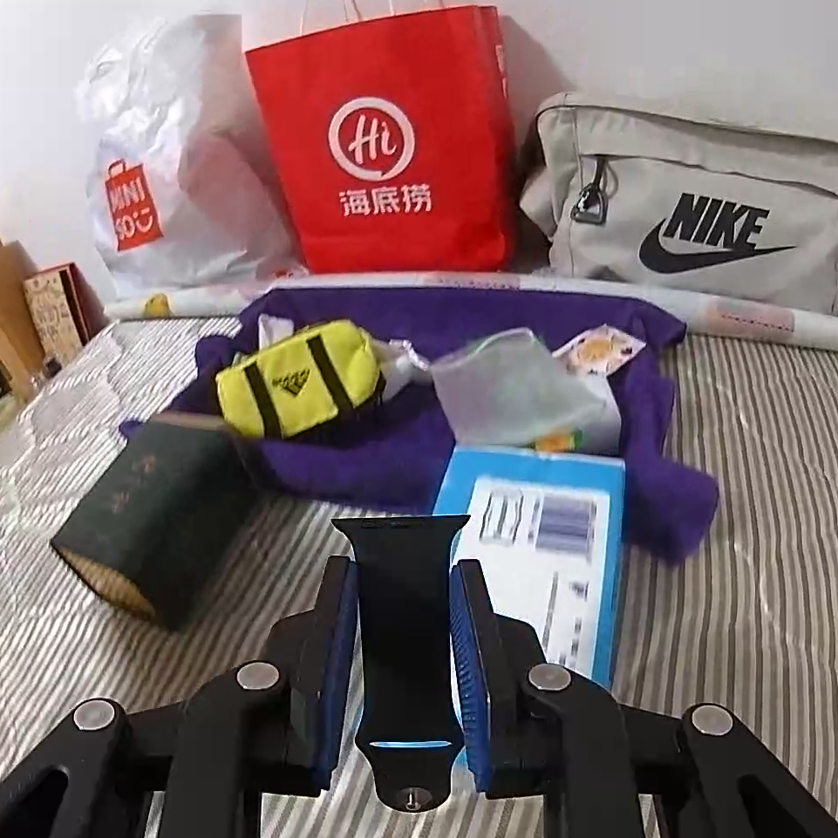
Give the depth of the sheet located at (830, 605) relative to the camera. Answer in metres. Format: JSON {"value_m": 0.220}
Give me a length estimate for the yellow pouch located at (316, 377). Answer in metres. Format: JSON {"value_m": 0.110}
Which one is closer up, the dark box located at (153, 530) or the yellow pouch located at (316, 377)? Format: JSON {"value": "dark box"}
